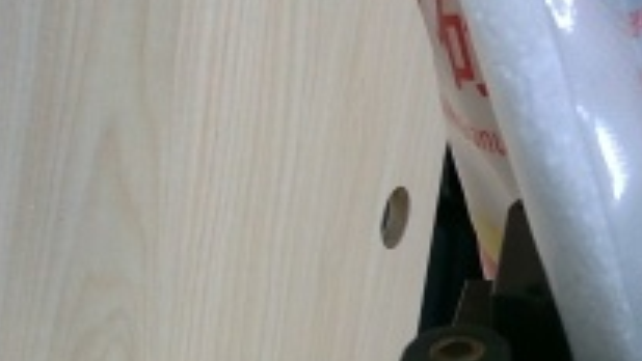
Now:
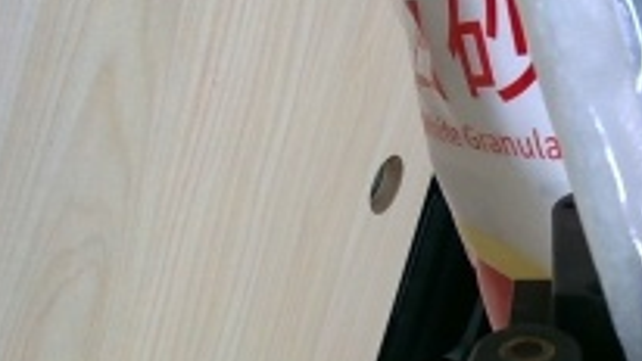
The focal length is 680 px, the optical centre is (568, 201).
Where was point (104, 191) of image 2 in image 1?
[121, 262]
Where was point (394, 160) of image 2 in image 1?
[399, 191]
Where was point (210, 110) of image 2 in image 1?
[216, 163]
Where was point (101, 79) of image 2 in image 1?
[104, 145]
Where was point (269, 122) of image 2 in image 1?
[275, 169]
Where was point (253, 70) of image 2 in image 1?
[254, 116]
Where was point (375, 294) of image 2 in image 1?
[397, 330]
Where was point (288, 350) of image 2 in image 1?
out of view
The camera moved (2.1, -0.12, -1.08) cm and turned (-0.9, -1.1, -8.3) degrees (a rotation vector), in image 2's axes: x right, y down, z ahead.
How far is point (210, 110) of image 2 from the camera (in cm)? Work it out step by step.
In image 1: (216, 163)
Lens distortion: small
With the camera's turn undone = (216, 163) rotated by (0.9, 1.1, 8.3) degrees = (242, 104)
Disparity in x = 242 − 210 = 32 px
Pixels from centre = 242 − 568 = -326 px
Depth = (focal length × move right − pixels from centre × move ahead) / disparity = (680 × 2.1 − (-326) × (-1.08)) / 32 = (1428 − 352.08) / 32 = 1075.92 / 32 = 33.6 cm
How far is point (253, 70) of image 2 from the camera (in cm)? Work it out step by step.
In image 1: (254, 116)
Lens distortion: small
With the camera's turn undone = (254, 116) rotated by (0.9, 1.1, 8.3) degrees = (285, 63)
Disparity in x = 285 − 253 = 32 px
Pixels from centre = 285 − 568 = -283 px
Depth = (focal length × move right − pixels from centre × move ahead) / disparity = (680 × 2.1 − (-283) × (-1.08)) / 32 = (1428 − 305.64) / 32 = 1122.36 / 32 = 35.1 cm
